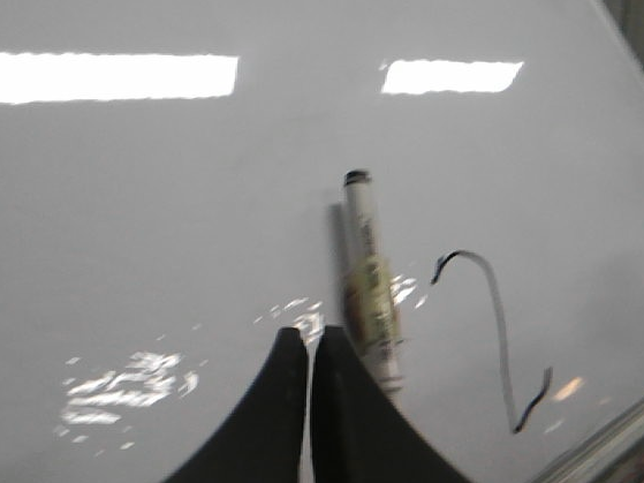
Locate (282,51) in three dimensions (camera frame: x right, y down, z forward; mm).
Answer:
(-23, -110, 323)

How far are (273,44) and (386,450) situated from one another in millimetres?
287

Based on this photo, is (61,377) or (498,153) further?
(498,153)

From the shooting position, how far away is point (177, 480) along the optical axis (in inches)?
2.60

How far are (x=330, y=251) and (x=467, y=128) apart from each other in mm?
167

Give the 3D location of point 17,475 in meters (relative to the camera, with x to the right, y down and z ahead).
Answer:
(-0.106, 0.081, 0.204)

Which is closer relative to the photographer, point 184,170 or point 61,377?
point 61,377

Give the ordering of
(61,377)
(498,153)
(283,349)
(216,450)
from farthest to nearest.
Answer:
(498,153) → (61,377) → (283,349) → (216,450)

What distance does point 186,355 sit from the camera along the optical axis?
244 mm

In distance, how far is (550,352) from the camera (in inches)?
14.06

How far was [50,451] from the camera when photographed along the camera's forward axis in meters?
0.211

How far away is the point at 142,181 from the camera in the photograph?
0.851 feet

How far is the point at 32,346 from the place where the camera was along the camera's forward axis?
0.717 feet

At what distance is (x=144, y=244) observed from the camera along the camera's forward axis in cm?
25.2

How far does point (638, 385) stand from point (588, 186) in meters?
0.156

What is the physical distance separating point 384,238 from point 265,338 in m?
0.090

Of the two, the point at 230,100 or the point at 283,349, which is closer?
the point at 283,349

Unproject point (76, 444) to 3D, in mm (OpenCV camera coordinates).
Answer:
(-91, 75, 215)

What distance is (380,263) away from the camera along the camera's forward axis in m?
0.283

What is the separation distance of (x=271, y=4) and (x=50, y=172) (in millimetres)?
166

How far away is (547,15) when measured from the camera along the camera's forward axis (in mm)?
526

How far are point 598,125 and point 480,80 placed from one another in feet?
0.501

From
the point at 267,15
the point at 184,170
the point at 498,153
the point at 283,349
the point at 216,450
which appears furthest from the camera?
the point at 498,153
